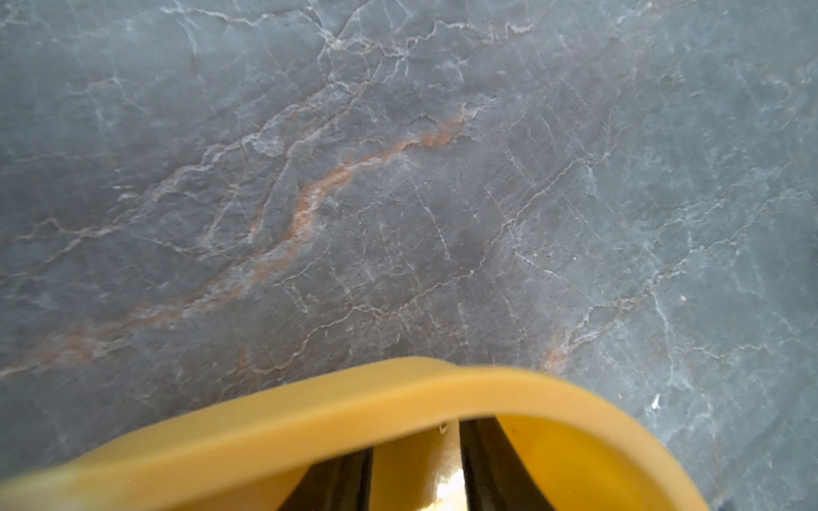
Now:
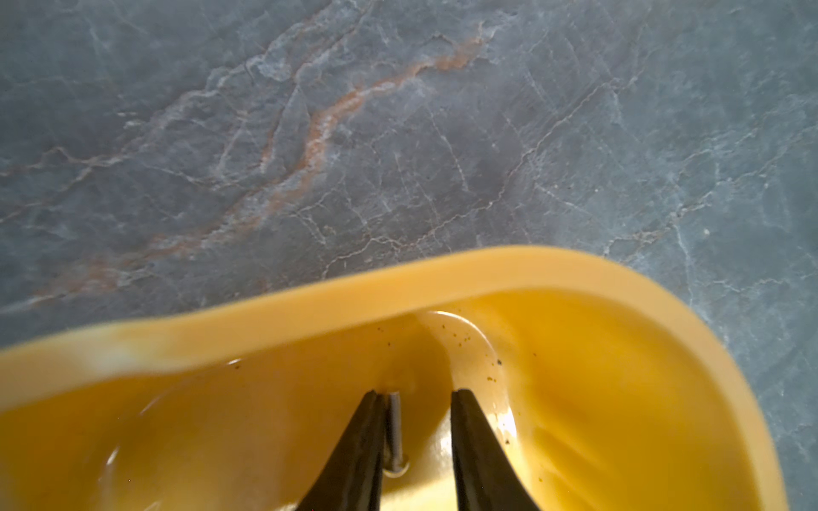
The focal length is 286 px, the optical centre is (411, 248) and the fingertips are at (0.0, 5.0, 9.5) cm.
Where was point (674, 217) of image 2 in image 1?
[651, 284]
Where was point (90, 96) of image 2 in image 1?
[89, 171]
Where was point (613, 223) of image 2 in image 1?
[591, 290]
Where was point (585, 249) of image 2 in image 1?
[565, 317]
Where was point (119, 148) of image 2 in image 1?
[111, 219]
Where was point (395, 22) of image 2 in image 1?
[383, 104]
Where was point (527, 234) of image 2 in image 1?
[507, 301]
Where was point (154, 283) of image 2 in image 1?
[131, 354]
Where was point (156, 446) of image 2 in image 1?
out of view
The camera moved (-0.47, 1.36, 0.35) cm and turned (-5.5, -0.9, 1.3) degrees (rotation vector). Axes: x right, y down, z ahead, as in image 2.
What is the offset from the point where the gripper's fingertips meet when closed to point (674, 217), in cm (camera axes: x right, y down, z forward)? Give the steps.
Match in image 1: (651, 284)
Lens distortion: small, but non-square pixels can throw off triangulation
Depth ~ 13.0 cm
Right of the camera = (x - centre x) * depth / focal length = (674 - 411) * 13.0 / 286 = 12.0 cm
Down from the camera = (y - centre y) * depth / focal length = (217 - 248) * 13.0 / 286 = -1.4 cm
From the fingertips = (right, down, depth) - fingertips = (12.0, -1.4, 13.0) - (0.0, 5.0, 9.5) = (12.0, -6.4, 3.5) cm
Between the fingers? no
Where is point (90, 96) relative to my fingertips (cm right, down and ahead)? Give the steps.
Match in image 1: (89, 171)
Lens distortion: small
With the camera's turn undone = (89, 171) rotated by (5.5, 0.9, -1.3) degrees = (88, 150)
Parallax in y = 150 - 96 = 54 px
Pixels from centre = 150 - 248 = -98 px
Depth = (focal length * move down - pixels from centre * move ahead) / parallax = (286 * 1.36 - (-98) * 0.35) / 54 = (388.96 - (-34.3)) / 54 = 423.26 / 54 = 7.8 cm
Right of the camera ~ -8.8 cm
Down from the camera ~ -3.9 cm
From the fingertips = (right, down, depth) - fingertips = (-8.8, -3.9, 7.8) - (0.0, 5.0, 9.5) = (-8.8, -8.9, -1.7) cm
Between the fingers? no
